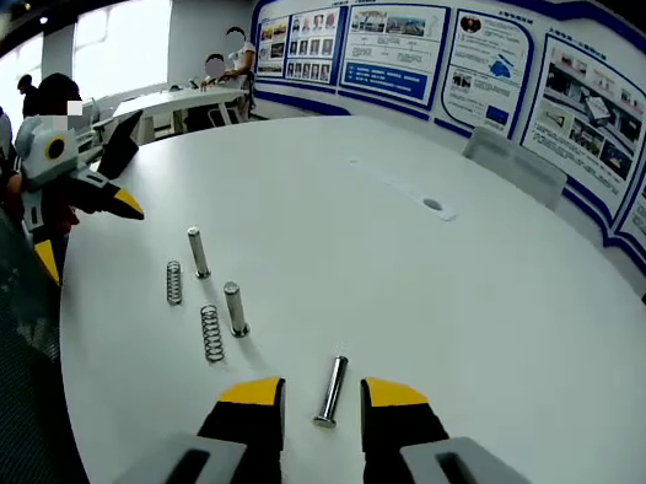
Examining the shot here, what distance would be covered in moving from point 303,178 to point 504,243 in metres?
0.392

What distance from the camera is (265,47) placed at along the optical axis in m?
3.289

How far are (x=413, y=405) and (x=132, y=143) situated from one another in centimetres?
82.1

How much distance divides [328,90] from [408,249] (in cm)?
305.3

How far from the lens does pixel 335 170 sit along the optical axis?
0.519 metres

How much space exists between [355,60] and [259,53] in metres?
2.256

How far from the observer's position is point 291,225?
0.343m

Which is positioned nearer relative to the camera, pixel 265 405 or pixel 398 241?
pixel 265 405

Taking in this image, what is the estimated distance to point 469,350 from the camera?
21.3cm

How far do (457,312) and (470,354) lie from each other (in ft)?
0.178

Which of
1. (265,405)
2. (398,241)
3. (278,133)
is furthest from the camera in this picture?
(278,133)

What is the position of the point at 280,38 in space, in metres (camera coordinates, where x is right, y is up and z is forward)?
(-0.632, 3.077, 2.977)

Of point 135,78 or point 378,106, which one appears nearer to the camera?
point 378,106

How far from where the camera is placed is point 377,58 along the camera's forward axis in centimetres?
208.1

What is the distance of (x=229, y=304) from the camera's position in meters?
0.180

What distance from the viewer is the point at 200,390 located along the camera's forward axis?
159mm

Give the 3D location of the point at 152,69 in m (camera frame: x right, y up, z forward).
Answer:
(-2.686, 2.809, 2.763)

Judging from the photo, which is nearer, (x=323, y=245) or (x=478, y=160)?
(x=323, y=245)

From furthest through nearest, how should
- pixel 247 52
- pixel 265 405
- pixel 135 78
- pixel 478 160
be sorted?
1. pixel 135 78
2. pixel 247 52
3. pixel 478 160
4. pixel 265 405

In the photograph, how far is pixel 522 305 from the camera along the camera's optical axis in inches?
10.70

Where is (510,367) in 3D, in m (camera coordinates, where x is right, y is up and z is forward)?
(0.198, -0.129, 0.196)

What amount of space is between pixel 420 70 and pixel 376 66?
0.514m

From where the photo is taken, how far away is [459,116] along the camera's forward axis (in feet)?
5.747
